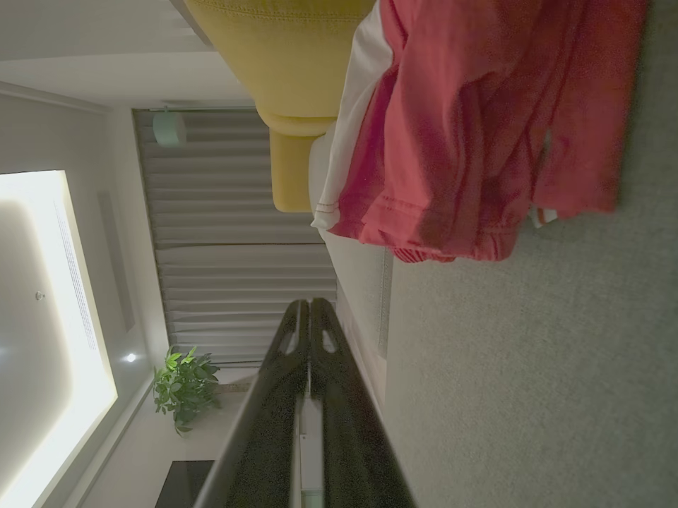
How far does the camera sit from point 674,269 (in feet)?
0.395

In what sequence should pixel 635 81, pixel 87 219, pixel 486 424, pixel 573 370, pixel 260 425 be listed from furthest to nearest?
pixel 87 219 → pixel 486 424 → pixel 573 370 → pixel 635 81 → pixel 260 425

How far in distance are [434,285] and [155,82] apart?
266.4 centimetres

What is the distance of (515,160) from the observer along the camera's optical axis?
0.529 ft

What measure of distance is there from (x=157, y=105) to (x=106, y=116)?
545mm

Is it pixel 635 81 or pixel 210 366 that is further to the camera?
pixel 210 366

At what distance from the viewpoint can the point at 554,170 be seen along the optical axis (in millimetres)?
152

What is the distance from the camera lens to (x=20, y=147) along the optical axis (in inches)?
87.92

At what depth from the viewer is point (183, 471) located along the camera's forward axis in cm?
268.1

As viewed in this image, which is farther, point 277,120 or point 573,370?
point 277,120

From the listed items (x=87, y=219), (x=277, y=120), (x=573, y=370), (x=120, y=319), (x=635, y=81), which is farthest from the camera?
(x=120, y=319)

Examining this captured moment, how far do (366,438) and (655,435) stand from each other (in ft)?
0.422

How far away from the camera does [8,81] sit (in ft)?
6.398

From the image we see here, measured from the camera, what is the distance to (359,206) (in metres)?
0.244

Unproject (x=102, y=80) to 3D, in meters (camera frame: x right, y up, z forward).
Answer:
(-1.498, 1.104, 2.123)

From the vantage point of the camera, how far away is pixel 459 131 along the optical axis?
0.149 metres

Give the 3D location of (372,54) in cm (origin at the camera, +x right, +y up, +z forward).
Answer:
(2.1, 12.7, 23.4)

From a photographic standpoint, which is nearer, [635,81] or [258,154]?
[635,81]

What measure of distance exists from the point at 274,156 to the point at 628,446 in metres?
2.969

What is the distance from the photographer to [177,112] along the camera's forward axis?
3225 millimetres

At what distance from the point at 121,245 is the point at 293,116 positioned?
2.892 metres

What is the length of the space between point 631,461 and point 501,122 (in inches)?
5.58

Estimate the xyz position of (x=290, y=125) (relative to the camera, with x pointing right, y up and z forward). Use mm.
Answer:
(-244, 633, 1761)
